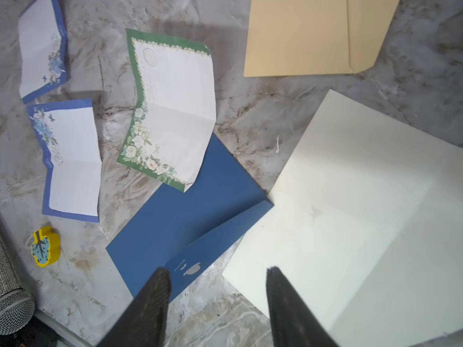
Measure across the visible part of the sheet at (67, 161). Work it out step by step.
True size: about 16.6 cm
Opposite edges: (59, 102), (76, 219)
Apparent size = sqrt((76 - 59)^2 + (219 - 102)^2) = 118 px
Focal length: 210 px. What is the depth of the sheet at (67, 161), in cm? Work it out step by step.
Distance from the camera = focal length * true size / apparent size = 210 * 16.6 / 118 = 29.5 cm
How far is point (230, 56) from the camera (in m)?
0.250
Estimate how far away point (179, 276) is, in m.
0.233
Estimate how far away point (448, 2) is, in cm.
18.1
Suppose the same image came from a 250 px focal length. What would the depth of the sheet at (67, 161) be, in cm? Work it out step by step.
Distance from the camera = focal length * true size / apparent size = 250 * 16.6 / 118 = 35.2 cm
